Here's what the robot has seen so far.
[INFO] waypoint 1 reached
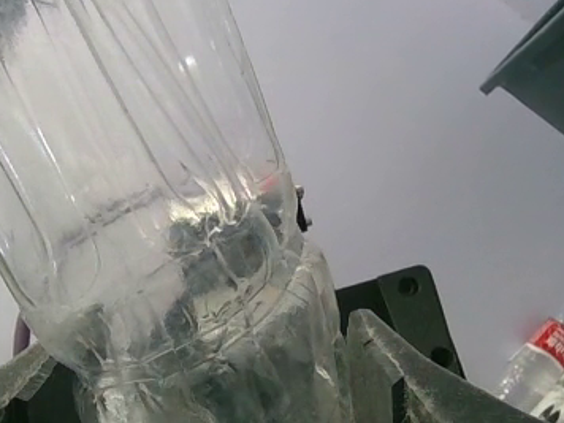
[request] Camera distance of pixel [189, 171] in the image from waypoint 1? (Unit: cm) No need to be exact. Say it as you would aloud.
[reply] eleven centimetres
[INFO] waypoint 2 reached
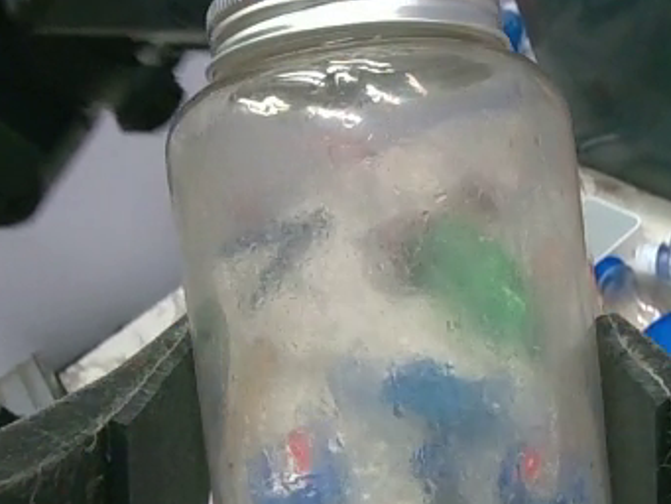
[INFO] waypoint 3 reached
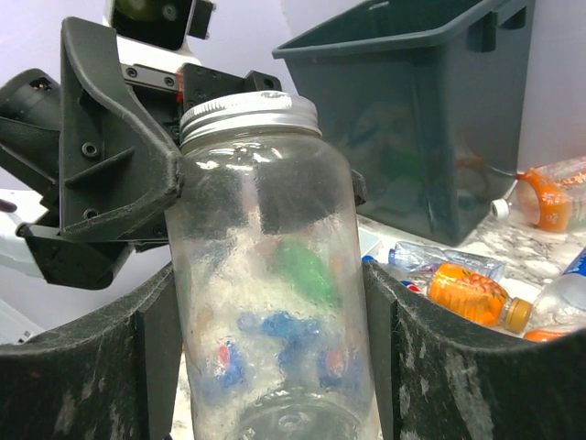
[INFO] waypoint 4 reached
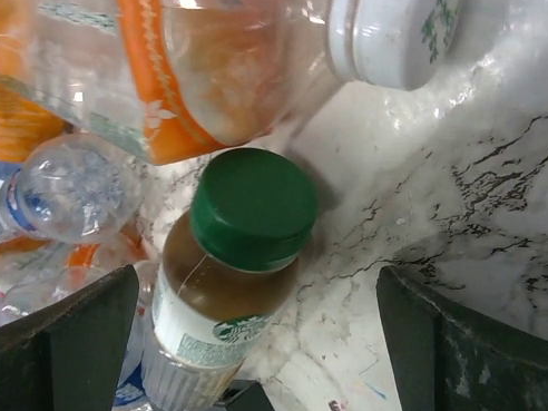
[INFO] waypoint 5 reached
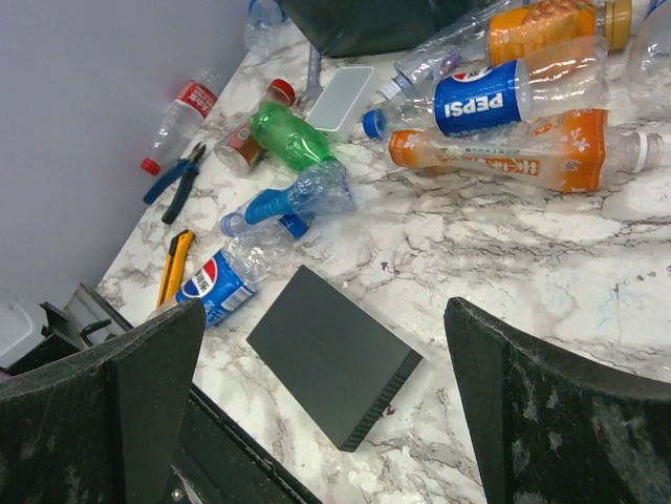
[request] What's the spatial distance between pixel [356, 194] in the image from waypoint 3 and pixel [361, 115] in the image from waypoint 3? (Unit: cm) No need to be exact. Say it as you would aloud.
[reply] forty-one centimetres
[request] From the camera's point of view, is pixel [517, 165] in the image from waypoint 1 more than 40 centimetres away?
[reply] yes
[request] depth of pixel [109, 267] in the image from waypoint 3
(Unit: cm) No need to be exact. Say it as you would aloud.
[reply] twenty-seven centimetres
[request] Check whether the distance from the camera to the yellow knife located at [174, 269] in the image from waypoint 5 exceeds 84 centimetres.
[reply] no
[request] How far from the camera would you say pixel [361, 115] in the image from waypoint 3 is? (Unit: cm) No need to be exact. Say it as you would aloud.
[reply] fifty-two centimetres
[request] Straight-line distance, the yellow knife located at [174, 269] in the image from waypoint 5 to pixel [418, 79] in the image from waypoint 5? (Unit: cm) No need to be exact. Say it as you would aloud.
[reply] forty centimetres
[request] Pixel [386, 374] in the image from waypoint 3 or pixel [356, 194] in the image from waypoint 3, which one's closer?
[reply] pixel [386, 374] in the image from waypoint 3
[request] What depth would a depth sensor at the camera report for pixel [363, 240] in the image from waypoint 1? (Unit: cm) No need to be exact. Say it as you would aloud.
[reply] eighty-nine centimetres
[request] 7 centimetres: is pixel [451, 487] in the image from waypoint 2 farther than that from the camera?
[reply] yes
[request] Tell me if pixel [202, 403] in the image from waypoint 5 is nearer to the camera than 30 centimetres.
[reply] no
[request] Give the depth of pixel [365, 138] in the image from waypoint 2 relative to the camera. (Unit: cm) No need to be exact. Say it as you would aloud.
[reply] eleven centimetres
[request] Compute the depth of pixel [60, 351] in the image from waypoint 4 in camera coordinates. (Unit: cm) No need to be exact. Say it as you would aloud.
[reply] ten centimetres
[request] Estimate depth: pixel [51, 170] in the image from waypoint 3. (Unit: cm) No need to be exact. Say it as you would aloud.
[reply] twenty-three centimetres
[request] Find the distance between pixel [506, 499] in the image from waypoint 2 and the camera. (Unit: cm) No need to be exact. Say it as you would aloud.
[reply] ten centimetres
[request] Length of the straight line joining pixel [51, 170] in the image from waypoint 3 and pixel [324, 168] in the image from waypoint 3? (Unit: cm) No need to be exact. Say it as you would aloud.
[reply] twenty centimetres
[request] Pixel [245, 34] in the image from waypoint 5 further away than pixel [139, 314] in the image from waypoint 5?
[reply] yes
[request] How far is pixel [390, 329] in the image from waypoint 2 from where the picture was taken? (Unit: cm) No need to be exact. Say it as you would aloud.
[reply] ten centimetres
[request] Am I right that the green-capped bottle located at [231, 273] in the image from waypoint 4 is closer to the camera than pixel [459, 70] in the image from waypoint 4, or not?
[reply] no
